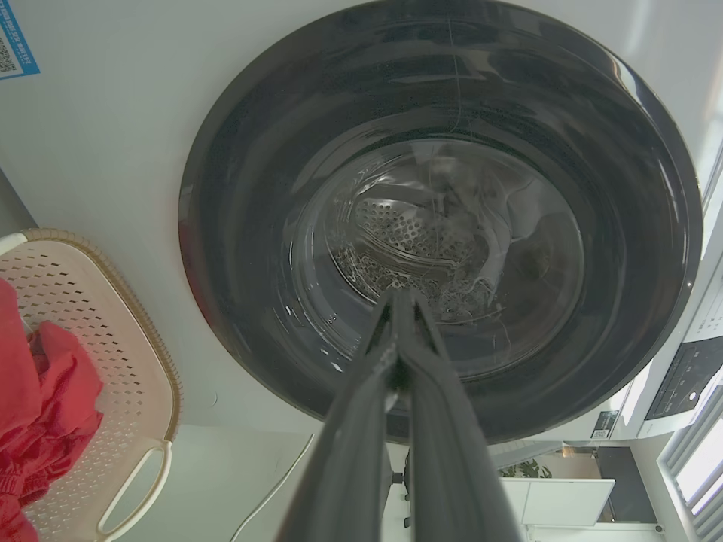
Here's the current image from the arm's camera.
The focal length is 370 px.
Tell me the distance from the camera to pixel (550, 189). Give it in centimetres. Digits only.
29.9
Let me know the depth of pixel (286, 139). Give it in centimetres. Digits only.
31.4
Check if pixel (15, 116) is closer to camera than pixel (282, 94).
No.
